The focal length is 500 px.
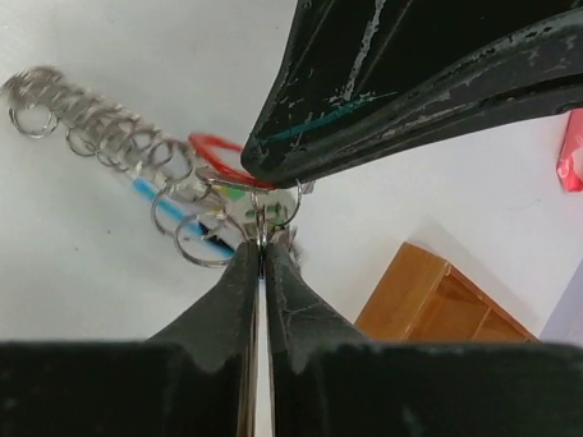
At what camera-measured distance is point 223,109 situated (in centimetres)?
31.2

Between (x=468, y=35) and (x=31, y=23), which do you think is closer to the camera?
(x=468, y=35)

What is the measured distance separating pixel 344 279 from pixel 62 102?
0.254 meters

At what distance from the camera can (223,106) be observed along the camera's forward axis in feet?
1.021

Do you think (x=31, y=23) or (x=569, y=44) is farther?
(x=31, y=23)

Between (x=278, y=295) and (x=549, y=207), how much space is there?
0.531 metres

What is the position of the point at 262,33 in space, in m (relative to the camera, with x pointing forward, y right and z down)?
(0.312, -0.018, -0.118)

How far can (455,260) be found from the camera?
48.6 cm

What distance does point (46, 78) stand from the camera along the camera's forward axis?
0.821 ft

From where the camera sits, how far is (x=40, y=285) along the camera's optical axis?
0.282 meters

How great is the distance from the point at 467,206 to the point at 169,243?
0.289m

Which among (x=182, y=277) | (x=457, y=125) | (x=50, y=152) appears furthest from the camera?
(x=182, y=277)

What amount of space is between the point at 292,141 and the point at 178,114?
19.0 centimetres

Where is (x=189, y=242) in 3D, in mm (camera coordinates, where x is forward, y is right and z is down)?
(326, -67, 15)

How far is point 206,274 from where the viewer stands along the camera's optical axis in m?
0.340

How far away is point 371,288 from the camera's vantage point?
434 mm

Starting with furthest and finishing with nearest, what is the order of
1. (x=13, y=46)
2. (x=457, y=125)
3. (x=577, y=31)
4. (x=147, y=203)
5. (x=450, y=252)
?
(x=450, y=252) → (x=147, y=203) → (x=13, y=46) → (x=457, y=125) → (x=577, y=31)

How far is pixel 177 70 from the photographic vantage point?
28.9 centimetres

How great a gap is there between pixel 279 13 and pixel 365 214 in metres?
0.170

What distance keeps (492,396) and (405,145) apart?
0.092 meters

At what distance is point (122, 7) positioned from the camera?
26.3 centimetres

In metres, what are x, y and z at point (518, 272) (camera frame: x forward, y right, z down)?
(0.553, 0.246, 0.058)

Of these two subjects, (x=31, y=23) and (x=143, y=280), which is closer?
(x=31, y=23)
